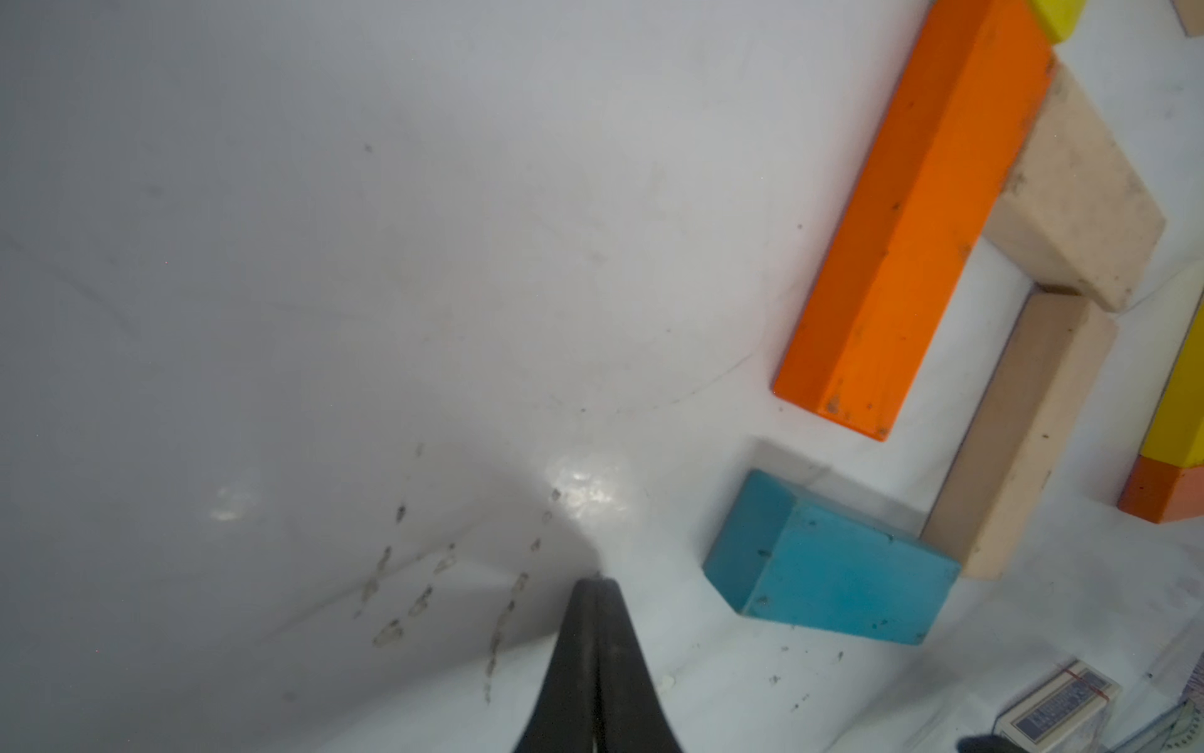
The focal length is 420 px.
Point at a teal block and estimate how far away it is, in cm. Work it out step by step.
Pixel: (841, 574)
Opposite edges: (805, 626), (856, 513)
Size in pixels = sqrt((856 - 805)^2 + (626 - 513)^2) = 124 px
Real size: about 3.0 cm
Depth = focal length * real size / size in pixels = 420 * 3.0 / 124 = 10.2 cm
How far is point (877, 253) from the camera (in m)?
0.087
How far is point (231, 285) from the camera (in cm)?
5.8
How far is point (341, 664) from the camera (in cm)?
7.8
